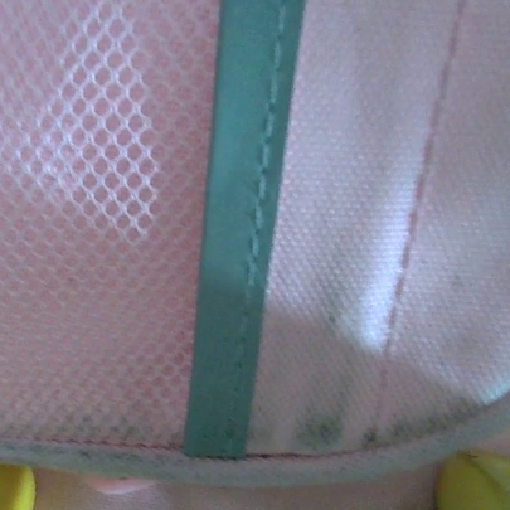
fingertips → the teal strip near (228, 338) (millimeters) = 33
